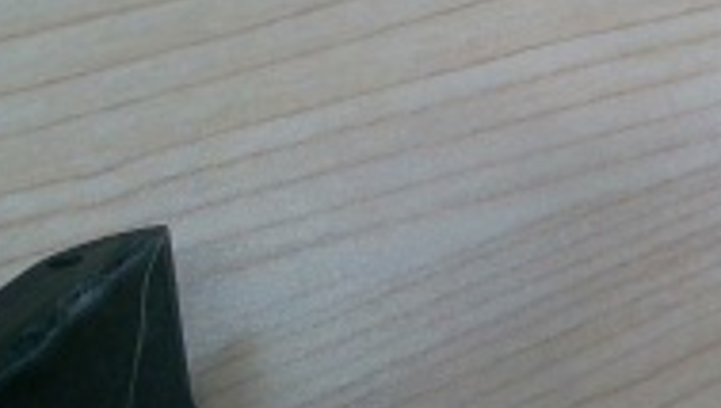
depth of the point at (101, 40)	13.1 cm.
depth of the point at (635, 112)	11.2 cm.
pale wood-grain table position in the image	(562, 66)
